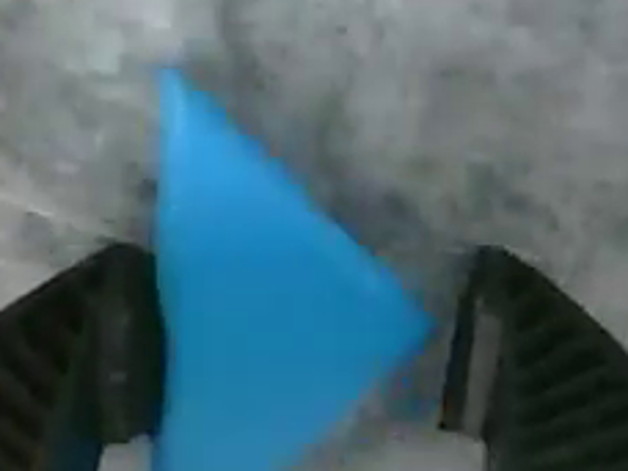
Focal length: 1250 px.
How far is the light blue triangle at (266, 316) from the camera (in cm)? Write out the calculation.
Physical size ~ 2.4 cm
Edge pixels: (162, 315), (427, 318)
Size in pixels = sqrt((427 - 162)**2 + (318 - 315)**2) = 265 px
Distance from the camera = focal length * physical size / size in pixels = 1250 * 2.4 / 265 = 11.3 cm
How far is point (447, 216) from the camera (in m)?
0.117
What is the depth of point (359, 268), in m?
0.111
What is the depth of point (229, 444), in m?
0.114
